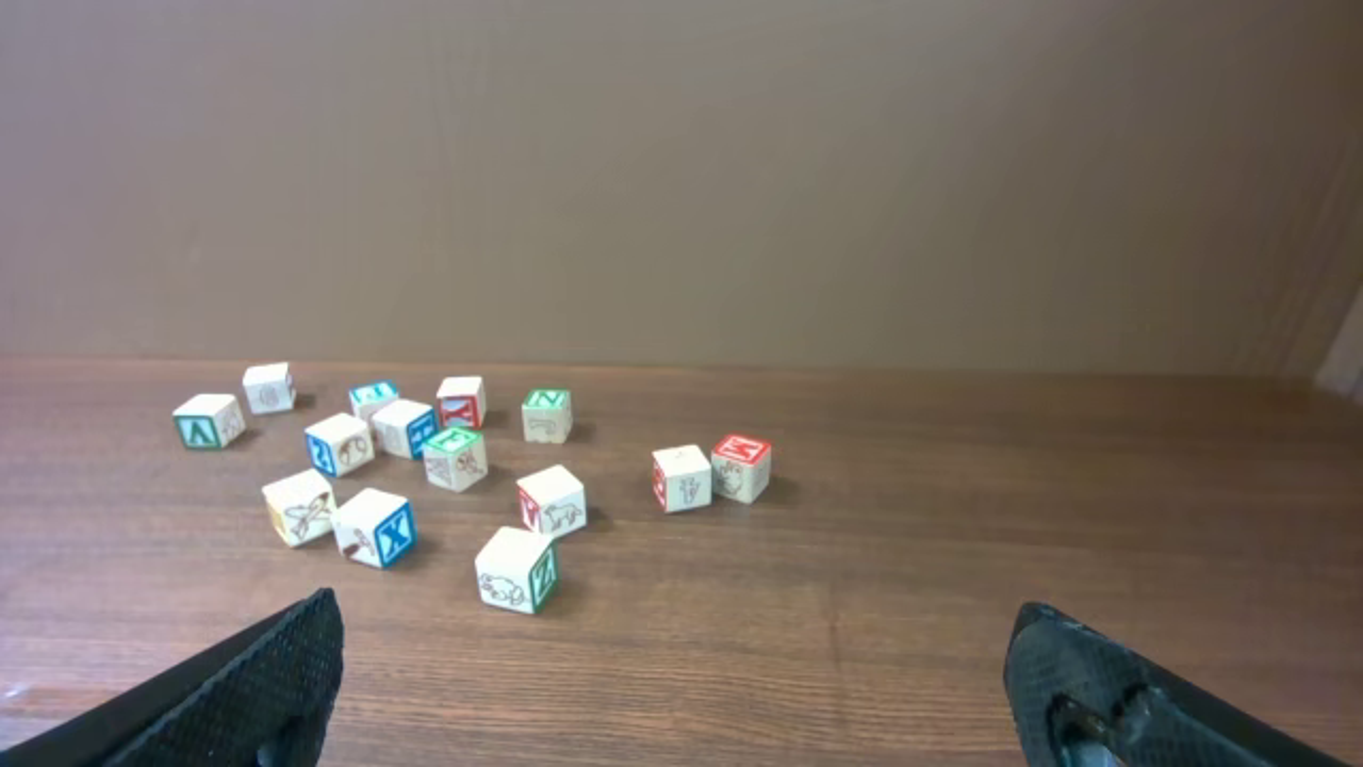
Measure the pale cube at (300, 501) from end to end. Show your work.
Physical span: about 3.8 cm
Endpoints: (292, 478), (313, 538)
Span in pixels = sqrt((313 - 292)^2 + (538 - 478)^2) = 64 px
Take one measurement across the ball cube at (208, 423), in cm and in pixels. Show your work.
Physical span: about 3.9 cm
Endpoints: (208, 395), (208, 448)
Span in pixels = 448 - 395 = 53 px
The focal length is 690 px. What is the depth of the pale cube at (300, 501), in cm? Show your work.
Distance from the camera = focal length * physical span / span in pixels = 690 * 3.8 / 64 = 41.0 cm
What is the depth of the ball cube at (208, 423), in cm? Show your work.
Distance from the camera = focal length * physical span / span in pixels = 690 * 3.9 / 53 = 50.8 cm
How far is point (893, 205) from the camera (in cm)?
56.8
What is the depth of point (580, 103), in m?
0.544
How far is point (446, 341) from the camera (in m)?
0.639
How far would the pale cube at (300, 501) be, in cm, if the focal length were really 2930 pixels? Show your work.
Distance from the camera = focal length * physical span / span in pixels = 2930 * 3.8 / 64 = 174.0 cm
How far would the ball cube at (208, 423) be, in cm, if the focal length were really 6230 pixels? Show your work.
Distance from the camera = focal length * physical span / span in pixels = 6230 * 3.9 / 53 = 458.4 cm
